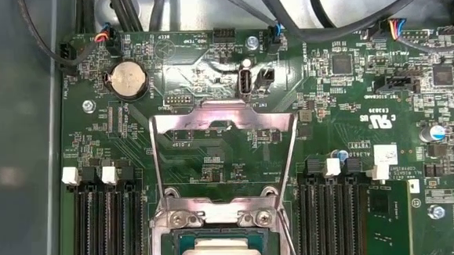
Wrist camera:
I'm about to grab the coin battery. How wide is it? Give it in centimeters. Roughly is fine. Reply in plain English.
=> A gripper closing on the coin battery needs an opening of about 2 centimetres.
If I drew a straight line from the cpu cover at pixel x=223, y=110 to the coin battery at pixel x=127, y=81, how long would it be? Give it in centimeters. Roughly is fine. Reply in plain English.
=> A straight line from the cpu cover to the coin battery would be 6 centimetres long.
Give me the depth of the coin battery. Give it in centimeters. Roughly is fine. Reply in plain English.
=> From the lens, the coin battery is about 17 centimetres away.
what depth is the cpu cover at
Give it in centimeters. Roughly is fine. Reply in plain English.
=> The distance from the camera to the cpu cover is 18 centimetres.
